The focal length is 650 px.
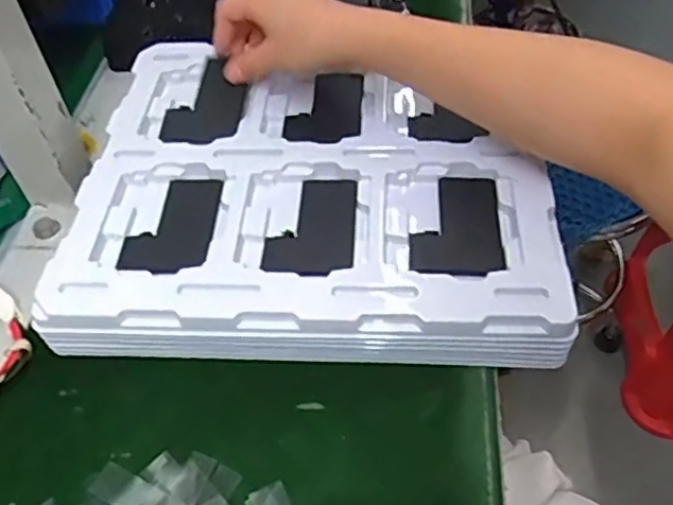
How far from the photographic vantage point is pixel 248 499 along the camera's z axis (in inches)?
13.81

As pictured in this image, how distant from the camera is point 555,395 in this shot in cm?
122.5

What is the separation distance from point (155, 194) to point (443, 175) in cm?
19.9

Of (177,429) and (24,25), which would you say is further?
(24,25)

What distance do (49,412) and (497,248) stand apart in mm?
289

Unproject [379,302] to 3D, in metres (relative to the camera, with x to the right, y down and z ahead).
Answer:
(0.025, 0.029, 0.373)

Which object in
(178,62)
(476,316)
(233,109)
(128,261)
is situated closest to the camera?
(476,316)

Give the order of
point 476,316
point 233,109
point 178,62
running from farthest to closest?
point 178,62, point 233,109, point 476,316

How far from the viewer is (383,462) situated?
361 mm

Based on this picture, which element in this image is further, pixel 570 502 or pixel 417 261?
pixel 570 502

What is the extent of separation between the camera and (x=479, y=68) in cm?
39.5

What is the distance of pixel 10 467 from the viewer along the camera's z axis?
0.370 meters

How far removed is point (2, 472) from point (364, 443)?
0.205 m

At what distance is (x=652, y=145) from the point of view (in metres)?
0.351

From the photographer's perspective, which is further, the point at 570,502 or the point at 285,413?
the point at 570,502

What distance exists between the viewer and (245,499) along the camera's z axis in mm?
352

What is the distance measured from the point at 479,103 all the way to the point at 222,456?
26.5 centimetres

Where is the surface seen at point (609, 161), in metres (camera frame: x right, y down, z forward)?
(0.156, -0.052, 0.372)

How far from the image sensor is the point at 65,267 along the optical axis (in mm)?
405

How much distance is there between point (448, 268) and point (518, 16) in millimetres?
1364

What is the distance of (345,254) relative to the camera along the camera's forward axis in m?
0.406

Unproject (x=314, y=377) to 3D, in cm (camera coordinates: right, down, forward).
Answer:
(-1.3, 7.5, 39.4)

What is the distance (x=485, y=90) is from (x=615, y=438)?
102.3cm
